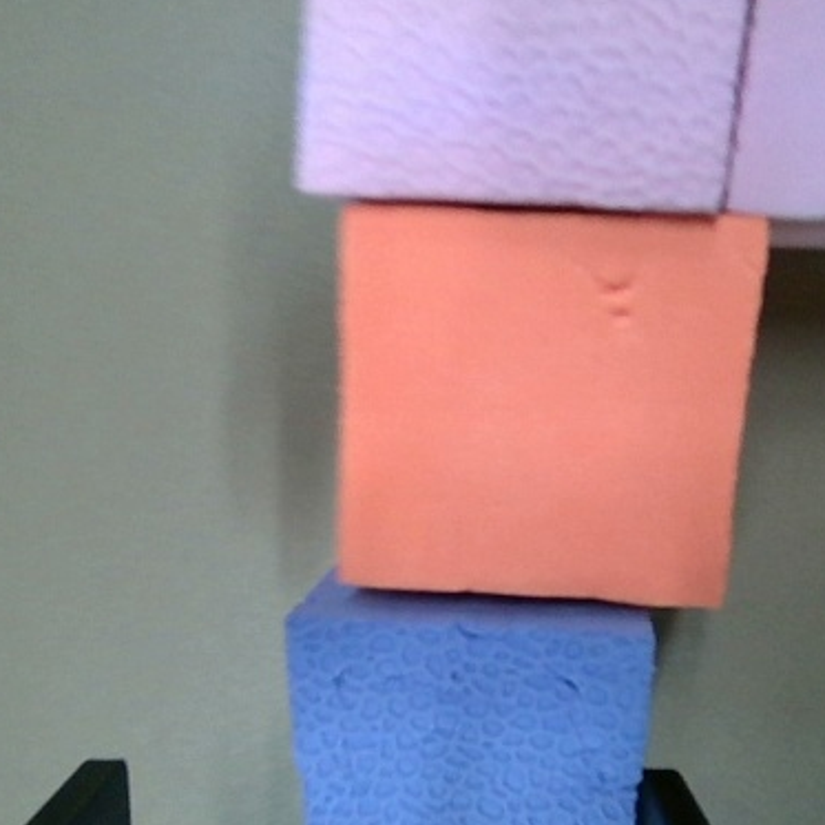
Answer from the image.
Which has less clearance from the photo's top edge, the salmon-pink block at <547, 363> or the purple block at <507, 76>? Format: JSON
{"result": "the purple block"}
If you index the photo as a matrix with rows counted from the top, does the salmon-pink block at <547, 363> sit in an earlier row than the purple block at <507, 76>? Format: JSON
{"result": "no"}
Is the salmon-pink block at <547, 363> neither left of the centre nor in the exact middle of the photo? Format: JSON
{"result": "yes"}
